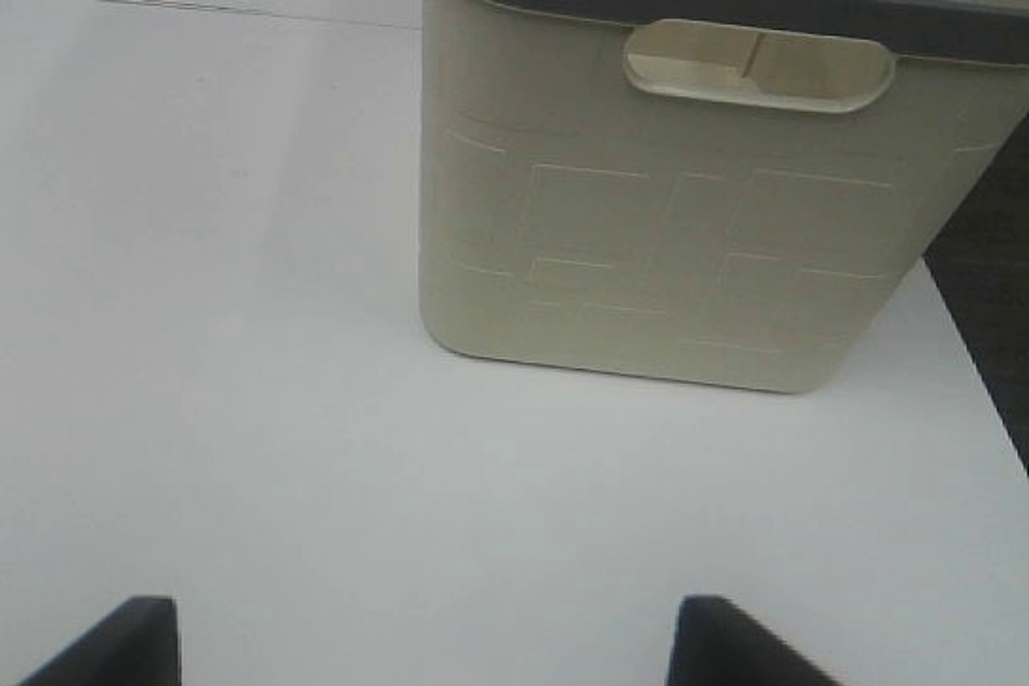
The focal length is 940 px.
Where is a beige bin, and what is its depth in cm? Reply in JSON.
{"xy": [670, 210], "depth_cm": 37.6}
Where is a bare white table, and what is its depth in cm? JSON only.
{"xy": [199, 378], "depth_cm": 45.8}
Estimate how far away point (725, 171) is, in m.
0.357
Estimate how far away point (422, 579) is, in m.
0.400
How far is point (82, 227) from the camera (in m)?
0.517
